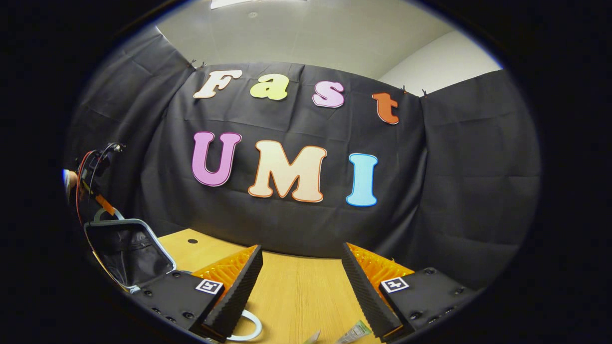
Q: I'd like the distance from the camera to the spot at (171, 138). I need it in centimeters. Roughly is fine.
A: 69 centimeters
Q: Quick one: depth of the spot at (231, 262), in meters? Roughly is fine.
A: 0.10 meters
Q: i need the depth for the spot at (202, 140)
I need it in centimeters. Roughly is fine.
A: 72 centimeters
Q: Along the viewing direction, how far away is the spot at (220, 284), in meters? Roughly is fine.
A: 0.07 meters
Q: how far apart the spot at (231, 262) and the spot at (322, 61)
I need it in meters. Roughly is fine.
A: 2.76 meters
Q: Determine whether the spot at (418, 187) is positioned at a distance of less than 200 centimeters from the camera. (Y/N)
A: Y
